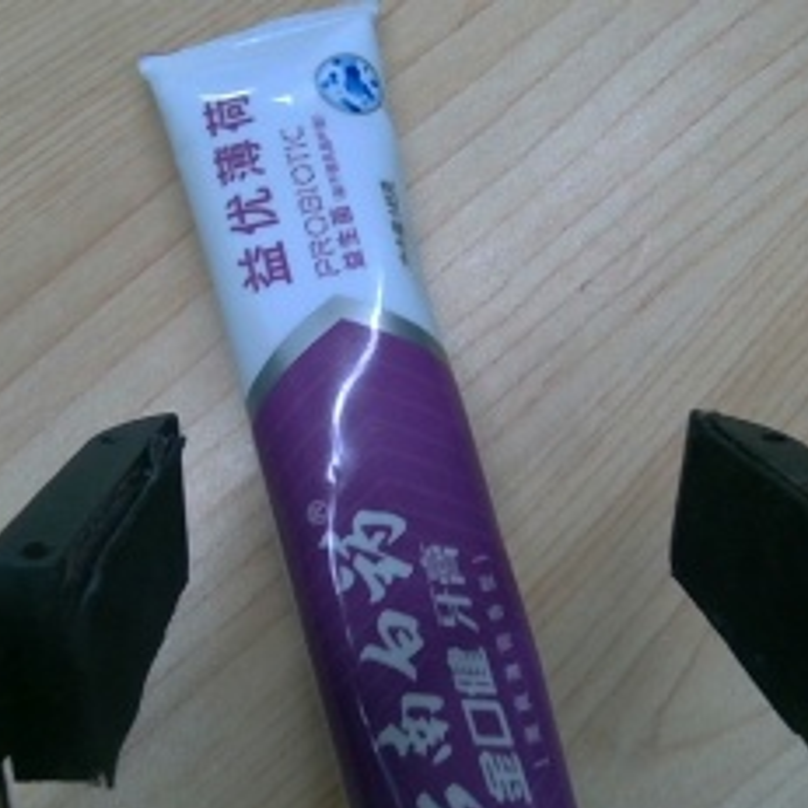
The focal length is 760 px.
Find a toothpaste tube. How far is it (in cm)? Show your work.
Position in the image: (271, 96)
Endpoints: (264, 468), (464, 417)
Apparent size = √((464 − 264)² + (468 − 417)²) = 206 px
Real size ≈ 3.3 cm
Distance = focal length × real size ÷ apparent size = 760 × 3.3 ÷ 206 = 12.2 cm
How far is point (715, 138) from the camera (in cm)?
14.7
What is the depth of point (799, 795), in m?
0.12
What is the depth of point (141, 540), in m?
0.08
